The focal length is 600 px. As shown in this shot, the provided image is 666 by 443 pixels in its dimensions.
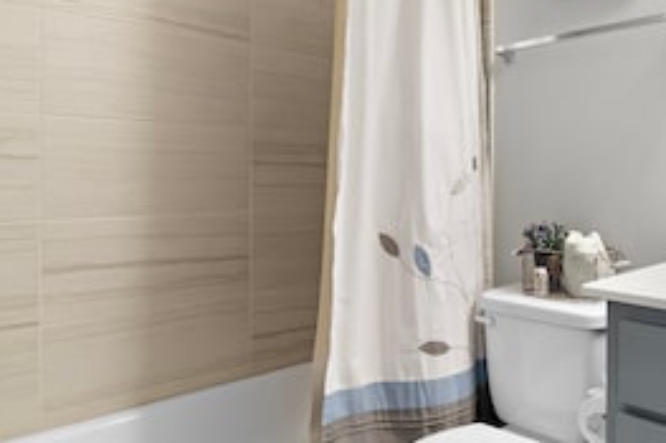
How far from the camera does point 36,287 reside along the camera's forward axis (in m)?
1.91

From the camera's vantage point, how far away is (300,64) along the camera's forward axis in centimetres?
225

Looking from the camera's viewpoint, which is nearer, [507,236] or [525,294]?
[525,294]

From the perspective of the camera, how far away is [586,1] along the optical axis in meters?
1.51

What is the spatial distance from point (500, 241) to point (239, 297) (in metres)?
0.88

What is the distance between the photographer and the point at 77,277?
1.96 metres

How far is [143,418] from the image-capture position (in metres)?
2.06

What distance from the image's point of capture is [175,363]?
7.01 feet

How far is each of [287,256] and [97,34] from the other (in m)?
0.90

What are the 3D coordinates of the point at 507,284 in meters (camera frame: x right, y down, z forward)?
(0.55, 0.20, 1.83)

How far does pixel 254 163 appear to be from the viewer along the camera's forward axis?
7.23ft

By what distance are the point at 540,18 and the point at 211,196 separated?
1.18 meters

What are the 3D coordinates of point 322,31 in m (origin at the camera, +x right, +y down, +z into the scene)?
(-0.01, -0.71, 2.28)

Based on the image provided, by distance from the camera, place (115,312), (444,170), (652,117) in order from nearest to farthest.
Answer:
(652,117) → (444,170) → (115,312)

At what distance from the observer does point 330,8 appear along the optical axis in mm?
2277

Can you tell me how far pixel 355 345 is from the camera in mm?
1638

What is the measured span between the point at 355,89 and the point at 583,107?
622 millimetres

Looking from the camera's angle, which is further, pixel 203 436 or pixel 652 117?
pixel 203 436

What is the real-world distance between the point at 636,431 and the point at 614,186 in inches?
29.7

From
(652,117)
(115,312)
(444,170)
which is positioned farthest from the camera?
(115,312)

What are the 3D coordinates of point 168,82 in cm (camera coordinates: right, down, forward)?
(-45, -44, 204)

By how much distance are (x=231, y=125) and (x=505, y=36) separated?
0.94 meters

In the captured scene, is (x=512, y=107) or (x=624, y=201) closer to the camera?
(x=624, y=201)
